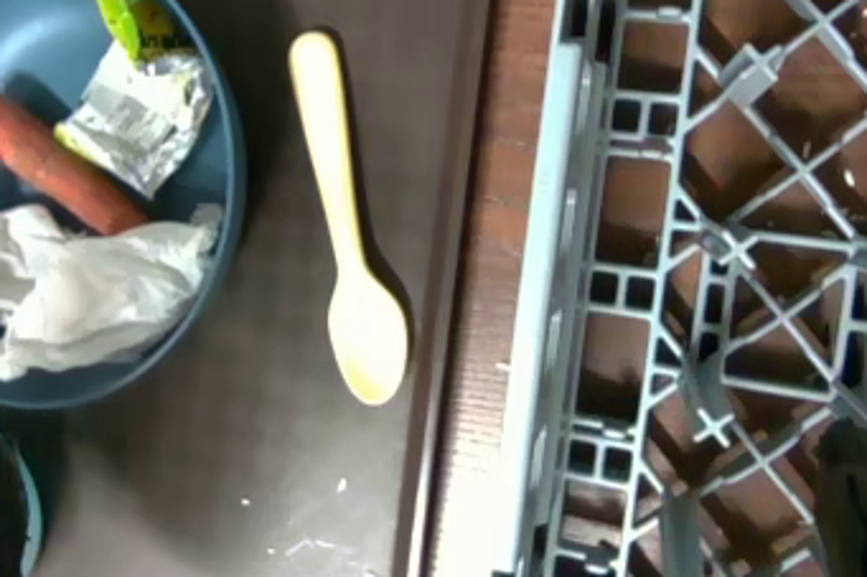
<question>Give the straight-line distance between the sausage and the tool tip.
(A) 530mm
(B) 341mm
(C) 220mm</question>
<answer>B</answer>
